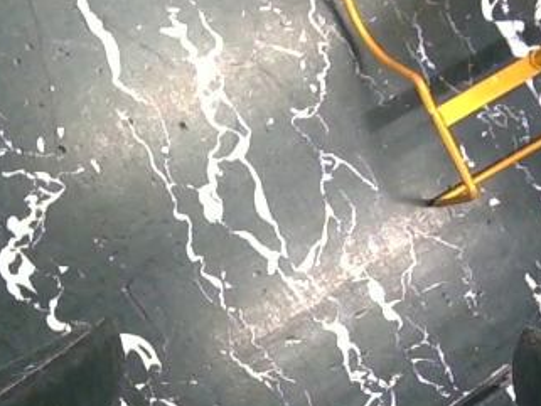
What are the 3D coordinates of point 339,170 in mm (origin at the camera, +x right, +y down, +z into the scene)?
(41, -18, 388)

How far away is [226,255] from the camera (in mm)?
371

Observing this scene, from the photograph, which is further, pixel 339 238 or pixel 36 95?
pixel 339 238

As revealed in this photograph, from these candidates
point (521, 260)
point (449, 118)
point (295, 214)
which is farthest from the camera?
point (521, 260)

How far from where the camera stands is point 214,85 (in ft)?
1.22

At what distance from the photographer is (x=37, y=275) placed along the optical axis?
13.75 inches

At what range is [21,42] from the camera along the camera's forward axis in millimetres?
352

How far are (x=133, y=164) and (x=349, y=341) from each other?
6.26 inches

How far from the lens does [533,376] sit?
12.7 centimetres

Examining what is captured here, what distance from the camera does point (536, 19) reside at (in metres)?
0.42

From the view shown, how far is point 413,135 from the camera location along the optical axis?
399 millimetres

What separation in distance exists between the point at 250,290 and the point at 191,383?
0.200ft

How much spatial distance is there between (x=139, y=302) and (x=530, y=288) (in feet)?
0.80

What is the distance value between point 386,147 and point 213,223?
113 mm

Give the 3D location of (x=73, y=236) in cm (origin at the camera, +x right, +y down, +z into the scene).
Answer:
(-10.3, 1.8, 35.4)

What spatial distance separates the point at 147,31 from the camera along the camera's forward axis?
1.201 ft

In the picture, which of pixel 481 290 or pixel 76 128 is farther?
pixel 481 290

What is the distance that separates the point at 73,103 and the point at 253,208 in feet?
0.36

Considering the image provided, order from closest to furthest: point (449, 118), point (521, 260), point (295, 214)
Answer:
point (449, 118) < point (295, 214) < point (521, 260)

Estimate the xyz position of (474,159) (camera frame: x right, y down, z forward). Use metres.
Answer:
(0.127, -0.027, 0.407)

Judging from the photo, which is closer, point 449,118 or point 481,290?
point 449,118

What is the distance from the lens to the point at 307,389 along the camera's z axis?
38.0 cm

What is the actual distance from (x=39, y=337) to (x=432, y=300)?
0.23 meters
